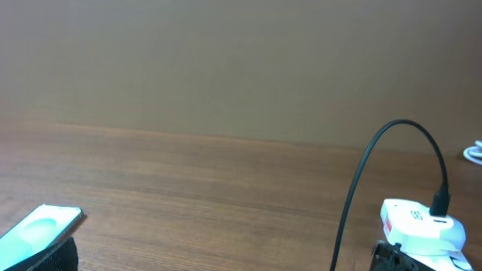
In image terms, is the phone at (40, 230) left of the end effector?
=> Yes.
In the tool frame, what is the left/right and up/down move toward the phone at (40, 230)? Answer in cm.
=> left: 22.4, down: 17.4
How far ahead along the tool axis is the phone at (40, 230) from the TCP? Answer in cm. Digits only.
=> 21.8
